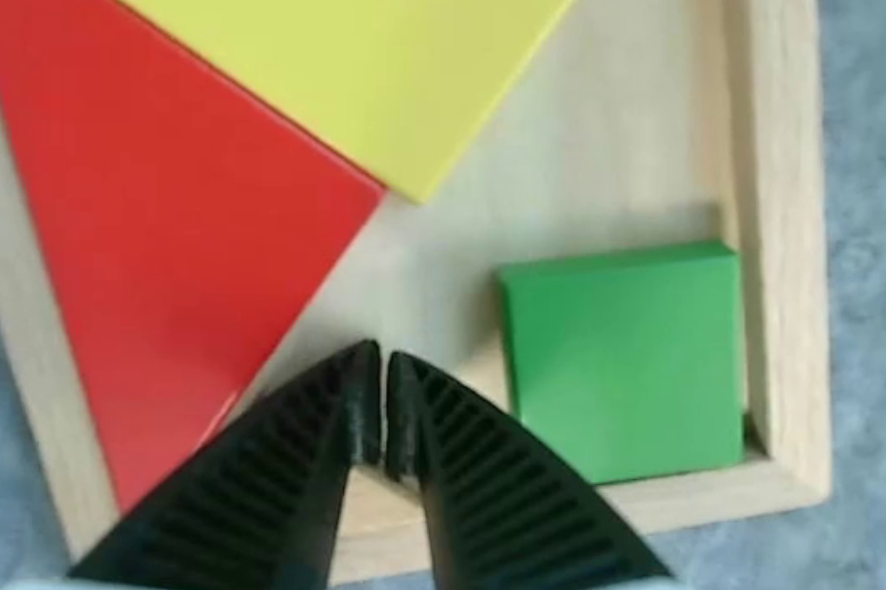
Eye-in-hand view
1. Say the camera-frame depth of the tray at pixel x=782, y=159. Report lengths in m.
0.110 m.
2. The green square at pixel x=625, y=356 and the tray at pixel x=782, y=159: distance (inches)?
1.4 in.
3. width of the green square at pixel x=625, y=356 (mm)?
36 mm.
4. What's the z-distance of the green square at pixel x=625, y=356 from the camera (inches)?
4.5 in.
